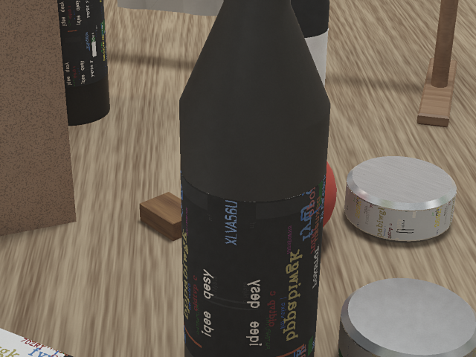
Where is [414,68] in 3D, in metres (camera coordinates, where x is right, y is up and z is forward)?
(0.198, 0.124, 1.003)

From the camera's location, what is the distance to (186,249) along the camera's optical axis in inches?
18.63

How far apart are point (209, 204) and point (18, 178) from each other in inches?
10.69

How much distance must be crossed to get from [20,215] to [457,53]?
58.3 cm

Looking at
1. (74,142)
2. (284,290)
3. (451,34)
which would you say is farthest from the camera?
(451,34)

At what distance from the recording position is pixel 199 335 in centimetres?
48.7

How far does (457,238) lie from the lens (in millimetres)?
688

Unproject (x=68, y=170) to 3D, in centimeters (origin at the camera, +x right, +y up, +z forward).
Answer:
(-12.9, 0.6, 68.1)

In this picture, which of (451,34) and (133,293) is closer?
(133,293)

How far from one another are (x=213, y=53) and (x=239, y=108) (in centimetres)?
3.0

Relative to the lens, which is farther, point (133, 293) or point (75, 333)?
point (133, 293)

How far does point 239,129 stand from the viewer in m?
0.416

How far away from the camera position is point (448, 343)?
0.520 meters

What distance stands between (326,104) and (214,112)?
58 mm

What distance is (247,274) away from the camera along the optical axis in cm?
45.3

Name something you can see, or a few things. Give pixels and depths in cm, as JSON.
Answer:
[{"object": "can", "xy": [399, 198], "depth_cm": 67.0}]

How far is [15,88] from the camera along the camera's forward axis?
0.636 m

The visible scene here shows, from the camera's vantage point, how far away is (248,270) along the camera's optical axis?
452 millimetres
